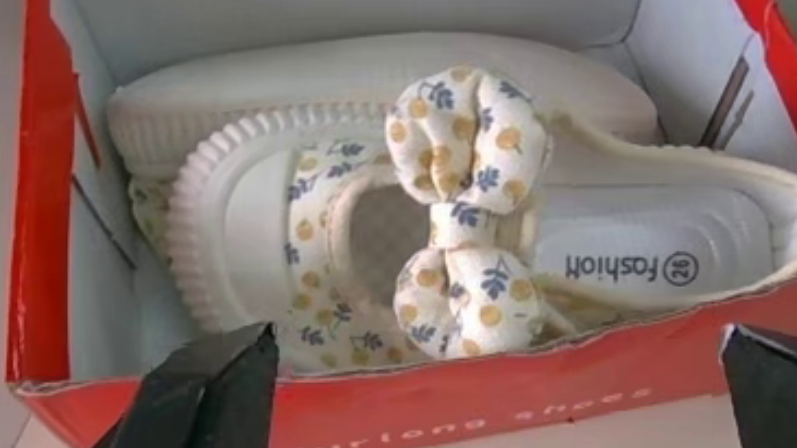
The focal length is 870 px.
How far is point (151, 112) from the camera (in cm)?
25.5
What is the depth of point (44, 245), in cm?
19.8
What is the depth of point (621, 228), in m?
0.21
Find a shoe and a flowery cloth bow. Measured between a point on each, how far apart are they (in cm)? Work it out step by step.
Shoe: pixel (468, 224), depth ≈ 18.4 cm
Flowery cloth bow: pixel (464, 134), depth ≈ 18.1 cm
Difference in the image plane ≈ 1.9 cm
Depth difference = 18.4 - 18.1 = 0.3 cm
Straight-line distance = √(difference in the image plane² + depth difference²) = √(1.9² + 0.3²) = 1.9 cm
